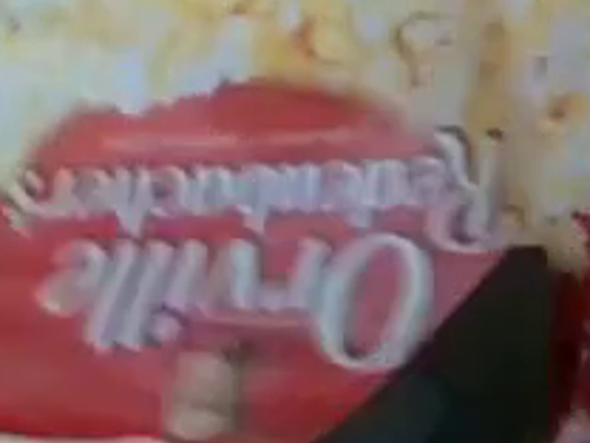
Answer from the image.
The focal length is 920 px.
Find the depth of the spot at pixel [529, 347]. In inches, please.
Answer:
I'd estimate 3.1 in.
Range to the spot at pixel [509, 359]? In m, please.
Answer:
About 0.075 m.
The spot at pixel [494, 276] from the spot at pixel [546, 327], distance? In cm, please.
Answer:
Best guess: 1.2 cm.
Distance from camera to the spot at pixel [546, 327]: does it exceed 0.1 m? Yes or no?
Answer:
No
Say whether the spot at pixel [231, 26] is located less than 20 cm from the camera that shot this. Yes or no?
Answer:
Yes
